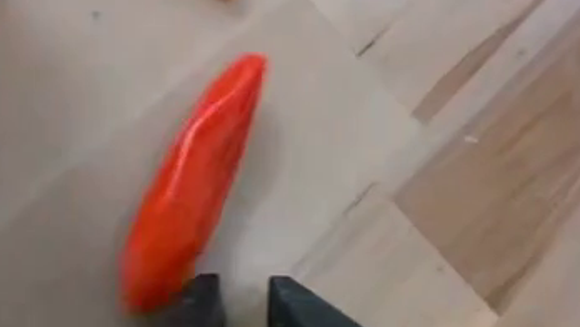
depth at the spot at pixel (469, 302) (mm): 130
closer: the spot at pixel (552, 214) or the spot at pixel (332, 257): spot at pixel (332, 257)
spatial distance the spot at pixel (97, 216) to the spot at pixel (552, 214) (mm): 112
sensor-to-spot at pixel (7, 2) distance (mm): 109
